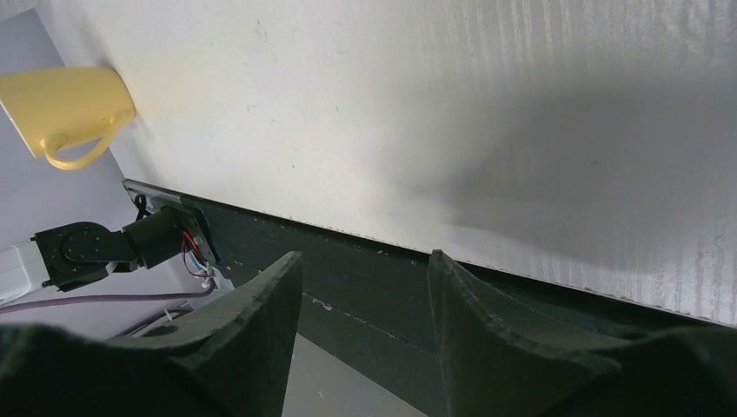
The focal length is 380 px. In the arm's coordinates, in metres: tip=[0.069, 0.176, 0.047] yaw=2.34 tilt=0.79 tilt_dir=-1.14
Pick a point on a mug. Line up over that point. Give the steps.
Mug: at (65, 104)
Spot straight below the gripper: (419, 216)
Error right in the picture: about -0.390 m
Error up in the picture: about -0.032 m (as if seen from straight overhead; perspective puts the point's pixel above the landing spot)
Picture right, in the arm's axes = (cos(yaw), sin(yaw)) = (cos(2.34), sin(2.34)) = (-0.696, 0.718)
Picture up, in the arm's axes = (-sin(yaw), cos(yaw)) = (-0.718, -0.696)
Move = error right * picture right + error up * picture up = -0.390 * (-0.696, 0.718) + (-0.032) * (-0.718, -0.696) = (0.294, -0.258) m
Target = tip + move = (0.069, 0.176) + (0.294, -0.258) = (0.363, -0.082) m
Distance to move = sqrt(0.294^2 + (-0.258)^2) = 0.391 m
Lined up before the move (within 0.02 m)? 0.391 >= 0.02, so no
